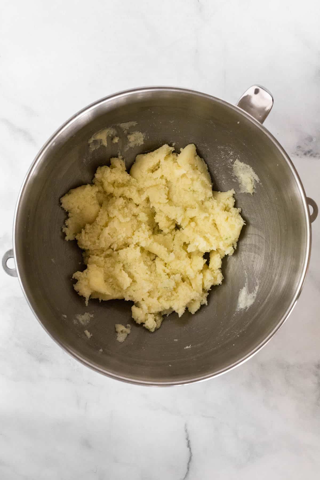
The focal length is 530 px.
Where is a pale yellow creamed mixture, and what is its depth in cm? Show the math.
Position in the image: (153, 234)
Opposite edges: (79, 294), (210, 182)
Span in pixels = √((210 − 79)² + (294 − 182)²) = 172 px
True span ≈ 14.8 cm
Depth = focal length × true span ÷ span in pixels = 530 × 14.8 ÷ 172 = 45.6 cm
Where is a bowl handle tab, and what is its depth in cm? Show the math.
Position in the image: (256, 102)
Opposite edges: (246, 90), (267, 116)
Span in pixels = √((267 − 246)² + (116 − 90)²) = 33 px
True span ≈ 2.6 cm
Depth = focal length × true span ÷ span in pixels = 530 × 2.6 ÷ 33 = 41.8 cm
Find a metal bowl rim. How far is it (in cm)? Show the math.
Position in the image: (210, 98)
Opposite edges: (114, 93), (219, 374)
Span in pixels = √((219 − 114)² + (374 − 93)²) = 300 px
True span ≈ 23.2 cm
Depth = focal length × true span ÷ span in pixels = 530 × 23.2 ÷ 300 = 41.0 cm
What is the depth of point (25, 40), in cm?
48.8
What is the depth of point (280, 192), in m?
0.437
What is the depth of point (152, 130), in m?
0.456
